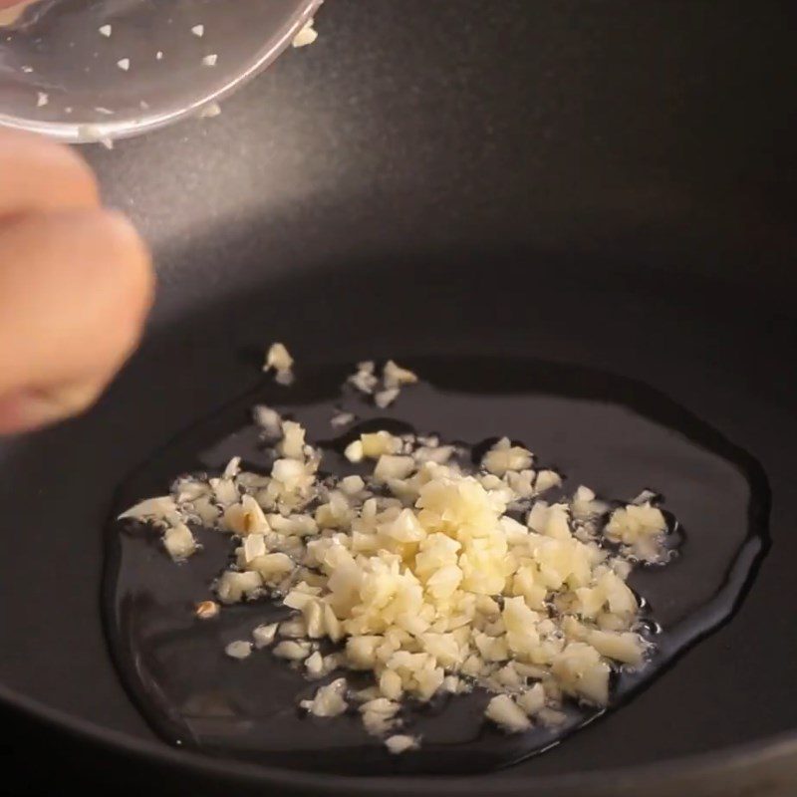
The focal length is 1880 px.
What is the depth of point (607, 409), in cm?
34.5
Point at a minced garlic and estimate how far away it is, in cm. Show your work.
Position in the image: (423, 572)
Opposite edges: (132, 508), (635, 624)
Apparent size = sqrt((635 - 132)^2 + (624 - 508)^2) = 516 px
Real size: about 8.3 cm
Depth = focal length * real size / apparent size = 1880 * 8.3 / 516 = 30.2 cm
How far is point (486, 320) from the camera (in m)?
0.37
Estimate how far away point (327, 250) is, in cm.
38.7
